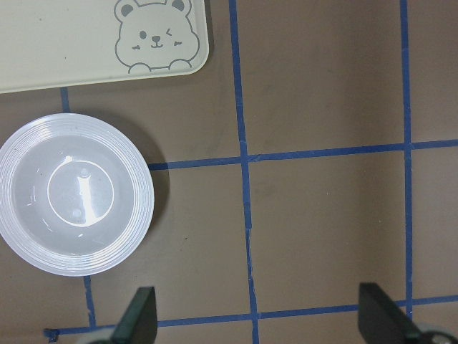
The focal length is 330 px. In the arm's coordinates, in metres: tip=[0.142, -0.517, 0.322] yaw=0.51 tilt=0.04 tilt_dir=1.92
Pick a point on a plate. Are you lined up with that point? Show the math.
Plate: pixel (76, 190)
Going straight down, the gripper lands at: (238, 200)
Error right in the image ~ -0.231 m
Error up in the image ~ 0.020 m
Image right, in the arm's axes = (cos(yaw), sin(yaw)) = (cos(0.51), sin(0.51)) = (0.873, 0.488)
Image up, in the arm's axes = (-sin(yaw), cos(yaw)) = (-0.488, 0.873)
Move = error right * image right + error up * image up = -0.231 * (0.873, 0.488) + 0.020 * (-0.488, 0.873) = (-0.211, -0.095) m
Target = tip + move = (0.142, -0.517) + (-0.211, -0.095) = (-0.069, -0.612) m
Length of the move = sqrt((-0.211)**2 + (-0.095)**2) = 0.231 m
Lined up (within 0.02 m)? 0.231 >= 0.02, so no
